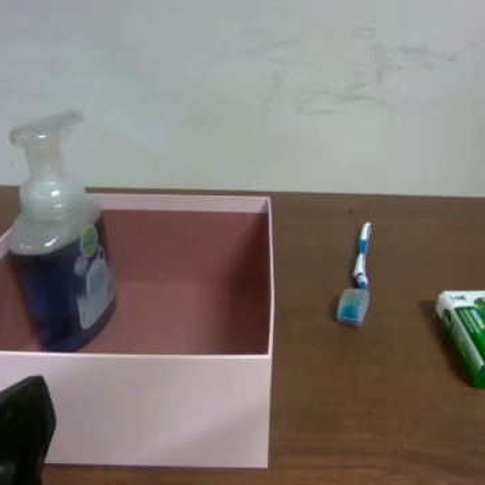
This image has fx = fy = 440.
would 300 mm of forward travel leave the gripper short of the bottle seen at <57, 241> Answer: No
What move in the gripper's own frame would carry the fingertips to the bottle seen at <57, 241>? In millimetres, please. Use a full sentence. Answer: The TCP reaches the bottle seen at <57, 241> after a tool-frame translation of 141 mm to the left, 54 mm down and 197 mm forward.
